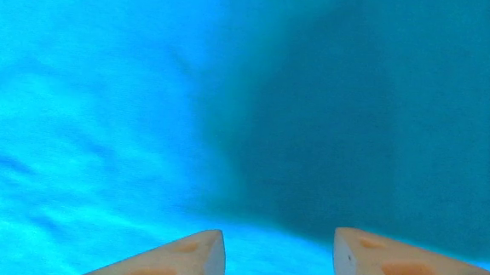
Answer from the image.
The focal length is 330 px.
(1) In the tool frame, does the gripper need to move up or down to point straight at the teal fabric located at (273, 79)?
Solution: Up
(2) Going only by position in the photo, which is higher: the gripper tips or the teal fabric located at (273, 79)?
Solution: The teal fabric located at (273, 79)
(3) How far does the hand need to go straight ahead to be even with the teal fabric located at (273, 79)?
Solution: About 2.6 cm
